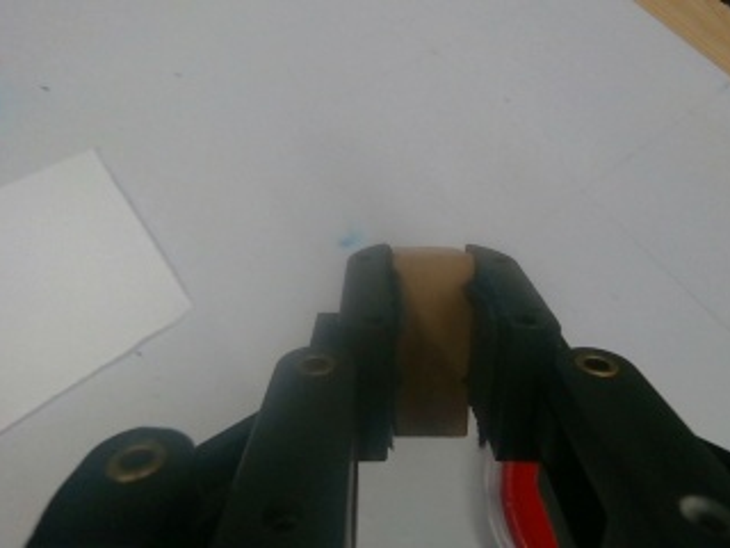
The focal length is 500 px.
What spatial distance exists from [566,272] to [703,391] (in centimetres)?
7.8

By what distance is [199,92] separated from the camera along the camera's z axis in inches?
10.29

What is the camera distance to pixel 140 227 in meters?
0.225

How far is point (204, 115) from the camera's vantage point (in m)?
0.255

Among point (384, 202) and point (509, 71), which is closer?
point (384, 202)

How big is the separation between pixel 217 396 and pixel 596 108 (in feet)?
0.834

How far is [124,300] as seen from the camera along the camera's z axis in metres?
0.209

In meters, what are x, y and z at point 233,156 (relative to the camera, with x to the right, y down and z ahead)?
(-0.064, -0.058, 0.245)

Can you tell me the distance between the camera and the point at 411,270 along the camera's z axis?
4.10 inches

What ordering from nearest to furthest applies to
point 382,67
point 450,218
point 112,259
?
point 112,259, point 450,218, point 382,67

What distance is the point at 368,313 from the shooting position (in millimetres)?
83

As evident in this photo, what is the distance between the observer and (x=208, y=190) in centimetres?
23.6

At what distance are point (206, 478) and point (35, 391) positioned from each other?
0.165 metres

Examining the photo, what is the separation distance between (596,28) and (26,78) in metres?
0.331

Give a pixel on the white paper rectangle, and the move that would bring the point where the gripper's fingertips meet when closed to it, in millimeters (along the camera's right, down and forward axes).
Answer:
(17,297), offset (-155, 3, 95)

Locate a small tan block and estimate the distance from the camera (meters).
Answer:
(432, 341), 0.100 meters

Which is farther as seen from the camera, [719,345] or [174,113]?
[174,113]

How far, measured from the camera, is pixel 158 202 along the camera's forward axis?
0.231 m

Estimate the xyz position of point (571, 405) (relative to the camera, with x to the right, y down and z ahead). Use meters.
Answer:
(0.027, 0.017, 0.064)
